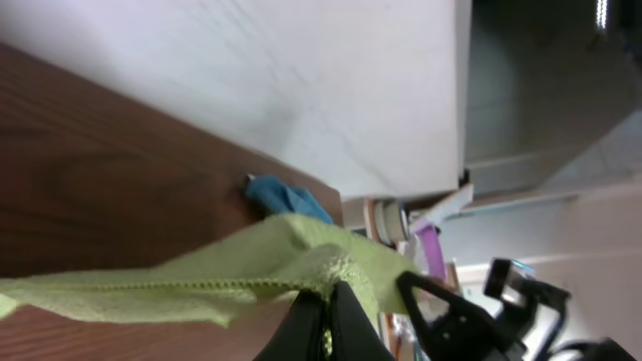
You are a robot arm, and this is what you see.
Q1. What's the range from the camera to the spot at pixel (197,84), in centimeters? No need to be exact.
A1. 40 centimeters

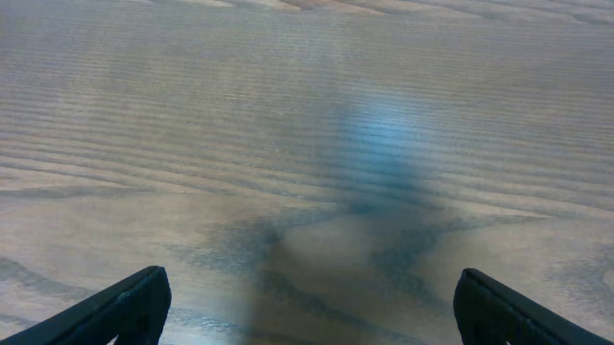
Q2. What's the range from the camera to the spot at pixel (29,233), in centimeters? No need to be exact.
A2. 19 centimeters

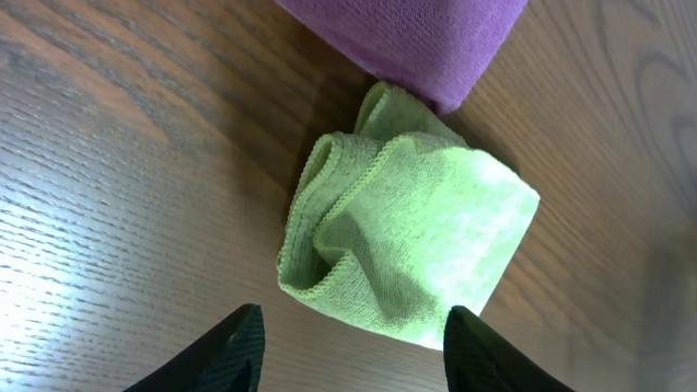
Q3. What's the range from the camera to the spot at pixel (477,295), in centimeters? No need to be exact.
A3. 23 centimeters

